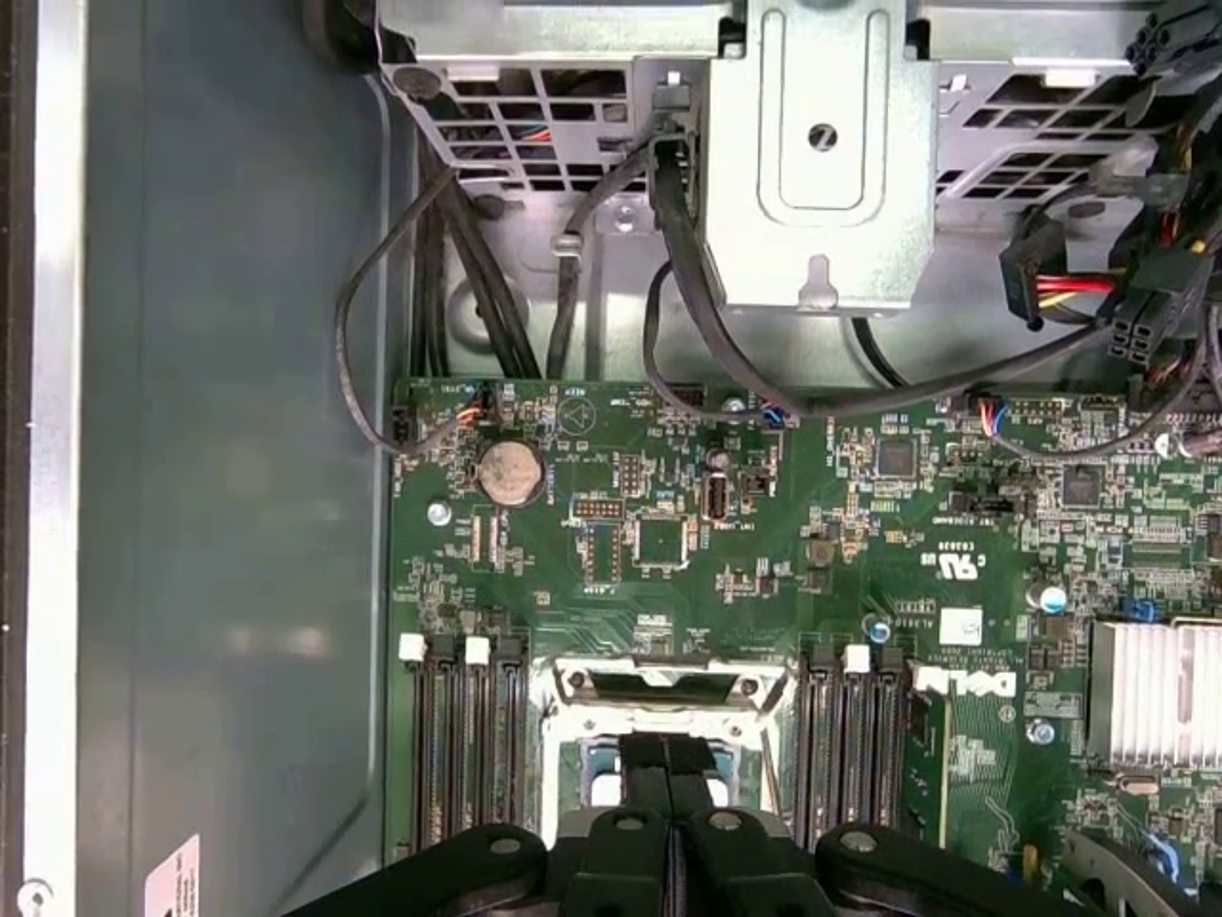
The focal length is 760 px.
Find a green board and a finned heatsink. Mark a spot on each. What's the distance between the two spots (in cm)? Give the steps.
Green board: at (898, 524), depth ≈ 24.0 cm
Finned heatsink: at (1156, 677), depth ≈ 22.8 cm
Gap in the image plane ≈ 8.8 cm
Depth gap = 24.0 - 22.8 = 1.2 cm
Total distance = √(gap in the image plane² + depth gap²) = √(8.8² + 1.2²) = 8.9 cm
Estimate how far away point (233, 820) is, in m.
0.161
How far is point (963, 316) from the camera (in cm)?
25.1
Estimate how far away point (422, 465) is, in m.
0.247
